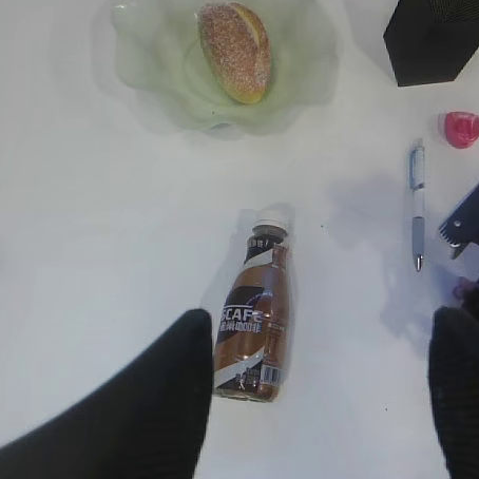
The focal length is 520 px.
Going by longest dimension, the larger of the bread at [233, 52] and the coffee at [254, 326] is the coffee.
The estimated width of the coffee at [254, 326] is 5.9 cm.
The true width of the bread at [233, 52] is 6.5 cm.
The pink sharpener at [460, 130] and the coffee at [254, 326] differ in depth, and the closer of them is the coffee.
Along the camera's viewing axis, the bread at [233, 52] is 50.1 cm out.
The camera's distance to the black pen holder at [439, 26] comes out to 50.1 cm.
